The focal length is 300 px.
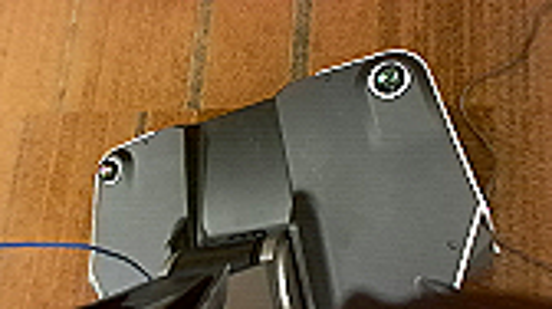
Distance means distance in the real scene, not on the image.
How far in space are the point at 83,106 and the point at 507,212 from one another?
1210 millimetres

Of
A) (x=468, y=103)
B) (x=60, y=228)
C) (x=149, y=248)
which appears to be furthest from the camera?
(x=60, y=228)

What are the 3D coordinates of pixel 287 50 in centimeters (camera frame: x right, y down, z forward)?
(3.1, -27.5, 78.6)

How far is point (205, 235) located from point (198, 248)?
0.106 metres

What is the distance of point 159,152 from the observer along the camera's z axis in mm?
559

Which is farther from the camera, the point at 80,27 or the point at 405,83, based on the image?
the point at 80,27

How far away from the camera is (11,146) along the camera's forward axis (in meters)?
1.067

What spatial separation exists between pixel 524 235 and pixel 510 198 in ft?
0.227

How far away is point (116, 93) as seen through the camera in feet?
3.071

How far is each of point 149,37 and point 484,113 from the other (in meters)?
0.973

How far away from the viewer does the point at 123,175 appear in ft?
1.886

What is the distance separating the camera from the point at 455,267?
1.129 feet

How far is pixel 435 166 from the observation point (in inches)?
15.00

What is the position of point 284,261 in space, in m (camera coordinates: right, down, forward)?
(0.010, 0.126, 0.348)

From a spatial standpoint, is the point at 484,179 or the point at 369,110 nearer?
the point at 369,110

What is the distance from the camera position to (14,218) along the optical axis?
1.026 meters

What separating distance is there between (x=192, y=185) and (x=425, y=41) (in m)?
0.588

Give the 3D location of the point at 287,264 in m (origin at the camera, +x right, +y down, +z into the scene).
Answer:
(0.014, 0.131, 0.352)

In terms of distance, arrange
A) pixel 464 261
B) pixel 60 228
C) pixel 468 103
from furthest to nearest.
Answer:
pixel 60 228, pixel 468 103, pixel 464 261

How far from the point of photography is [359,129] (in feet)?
1.397

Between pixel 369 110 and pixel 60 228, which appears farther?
pixel 60 228

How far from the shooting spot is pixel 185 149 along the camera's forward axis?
0.542 m

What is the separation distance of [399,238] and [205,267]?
0.248 m
